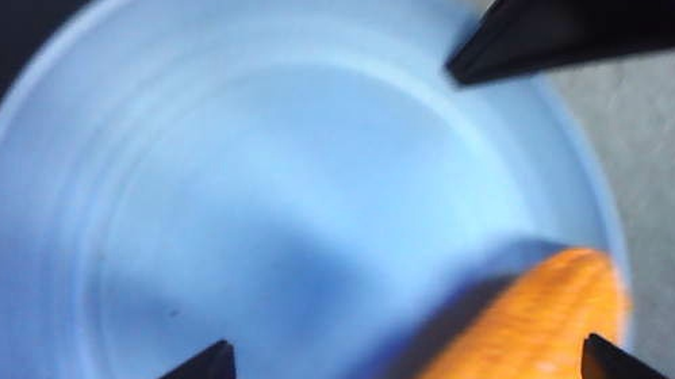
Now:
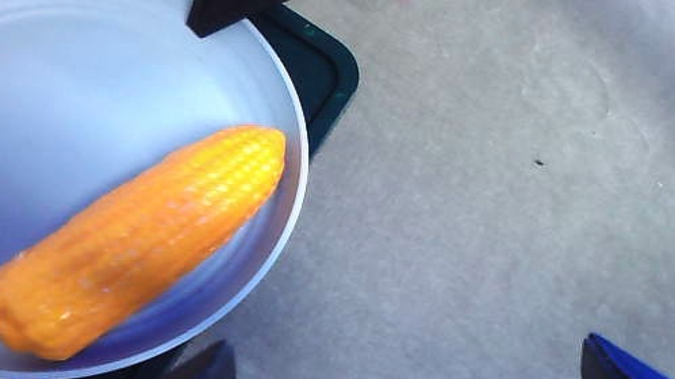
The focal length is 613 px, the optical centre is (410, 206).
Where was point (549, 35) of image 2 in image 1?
hidden
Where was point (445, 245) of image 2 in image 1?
hidden
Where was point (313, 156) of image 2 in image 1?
hidden
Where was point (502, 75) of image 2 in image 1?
hidden
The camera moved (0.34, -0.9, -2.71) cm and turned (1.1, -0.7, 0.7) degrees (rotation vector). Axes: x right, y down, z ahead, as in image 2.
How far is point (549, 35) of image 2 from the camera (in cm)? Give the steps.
Match in image 1: hidden, so can't triangulate
Estimated depth ≈ 42.0 cm
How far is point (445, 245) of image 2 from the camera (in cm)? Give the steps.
Match in image 1: hidden, so can't triangulate
Estimated depth ≈ 34.1 cm
